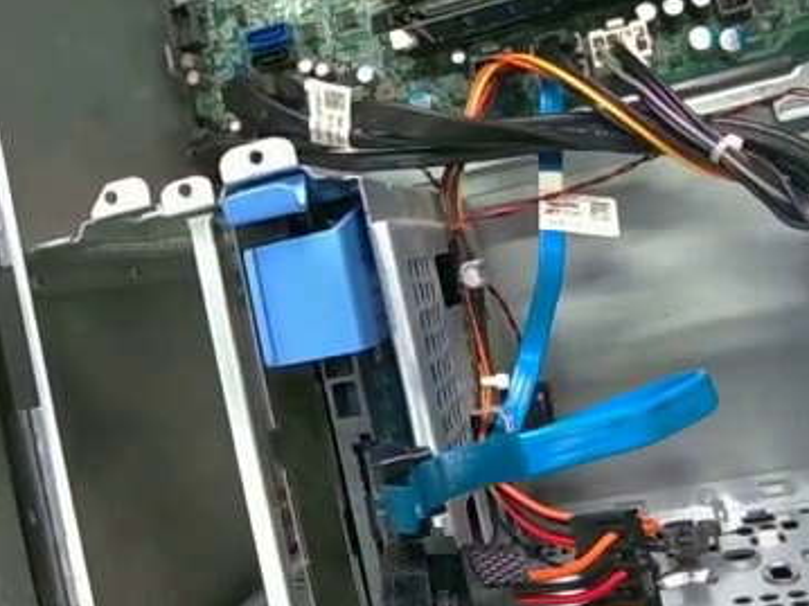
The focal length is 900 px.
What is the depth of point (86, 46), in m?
0.273
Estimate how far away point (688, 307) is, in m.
0.325
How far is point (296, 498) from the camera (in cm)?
19.8
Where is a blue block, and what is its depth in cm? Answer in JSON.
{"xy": [316, 303], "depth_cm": 19.1}
